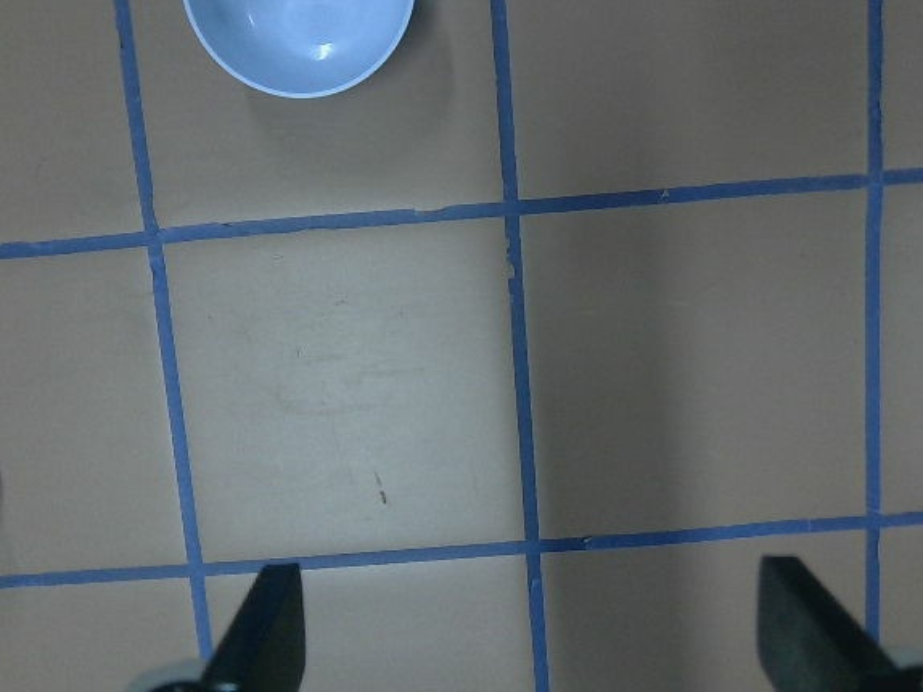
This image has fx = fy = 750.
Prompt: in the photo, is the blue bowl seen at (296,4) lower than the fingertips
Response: Nope.

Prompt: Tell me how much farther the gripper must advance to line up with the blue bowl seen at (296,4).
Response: 337 mm.

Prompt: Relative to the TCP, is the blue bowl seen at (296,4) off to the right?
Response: Nope.

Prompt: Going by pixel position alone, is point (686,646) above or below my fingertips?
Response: Below.

